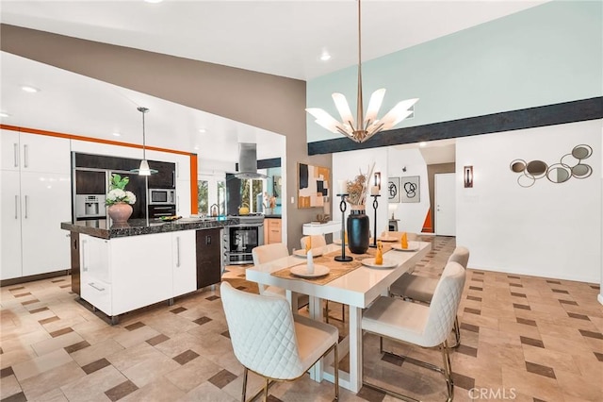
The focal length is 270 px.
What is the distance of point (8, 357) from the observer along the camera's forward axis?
6.95ft

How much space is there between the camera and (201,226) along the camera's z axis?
339 cm

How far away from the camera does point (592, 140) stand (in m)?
3.73

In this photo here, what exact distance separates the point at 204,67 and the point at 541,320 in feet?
15.4

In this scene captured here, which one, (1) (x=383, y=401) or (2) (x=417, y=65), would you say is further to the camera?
(2) (x=417, y=65)

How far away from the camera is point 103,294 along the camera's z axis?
2.72 meters

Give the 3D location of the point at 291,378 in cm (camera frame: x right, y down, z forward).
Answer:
(-5, 82, 124)

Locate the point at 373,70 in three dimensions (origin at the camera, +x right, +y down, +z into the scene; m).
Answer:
(1.28, -2.32, 4.75)

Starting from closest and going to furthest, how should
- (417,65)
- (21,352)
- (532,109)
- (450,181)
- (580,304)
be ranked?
1. (21,352)
2. (580,304)
3. (532,109)
4. (417,65)
5. (450,181)

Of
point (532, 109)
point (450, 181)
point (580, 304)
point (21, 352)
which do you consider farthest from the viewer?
point (450, 181)

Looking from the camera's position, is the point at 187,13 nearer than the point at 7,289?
Yes

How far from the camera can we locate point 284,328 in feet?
3.81

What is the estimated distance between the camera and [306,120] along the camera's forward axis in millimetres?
5496

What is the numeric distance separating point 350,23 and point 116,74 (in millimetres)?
2658

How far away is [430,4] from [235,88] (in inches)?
105

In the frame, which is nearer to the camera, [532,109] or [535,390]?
[535,390]

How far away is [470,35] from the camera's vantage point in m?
4.00

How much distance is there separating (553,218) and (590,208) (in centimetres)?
42

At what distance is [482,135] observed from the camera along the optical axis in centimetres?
438

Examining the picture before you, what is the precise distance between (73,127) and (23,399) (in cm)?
381

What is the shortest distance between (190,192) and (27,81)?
3970 millimetres

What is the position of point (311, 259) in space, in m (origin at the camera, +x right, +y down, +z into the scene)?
(0.06, 0.37, 1.71)

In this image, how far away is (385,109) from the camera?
4.69 meters
